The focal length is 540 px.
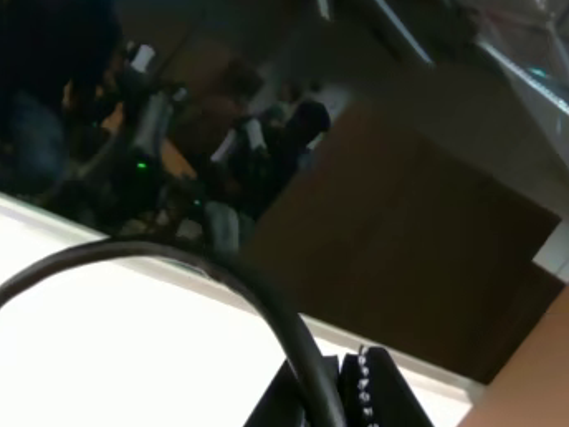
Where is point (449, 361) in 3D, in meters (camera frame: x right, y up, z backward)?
(0.331, -0.296, -1.062)

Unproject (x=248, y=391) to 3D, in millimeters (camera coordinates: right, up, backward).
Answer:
(-43, -227, -706)

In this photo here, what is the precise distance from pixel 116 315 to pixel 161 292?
47mm

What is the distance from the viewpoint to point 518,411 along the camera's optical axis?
100.8cm

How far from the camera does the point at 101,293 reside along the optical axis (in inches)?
20.89

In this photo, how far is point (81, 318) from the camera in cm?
53.3

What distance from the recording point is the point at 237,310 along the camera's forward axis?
0.625 metres

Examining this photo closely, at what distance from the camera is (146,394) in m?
0.622

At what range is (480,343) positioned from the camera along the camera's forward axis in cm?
109.3

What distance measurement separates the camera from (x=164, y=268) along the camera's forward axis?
0.554 m

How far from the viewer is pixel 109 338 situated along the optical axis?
55.9 centimetres

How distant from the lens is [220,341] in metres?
0.637

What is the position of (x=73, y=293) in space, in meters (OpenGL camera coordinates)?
(-0.191, -0.073, -0.516)

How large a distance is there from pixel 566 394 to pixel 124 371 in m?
0.798
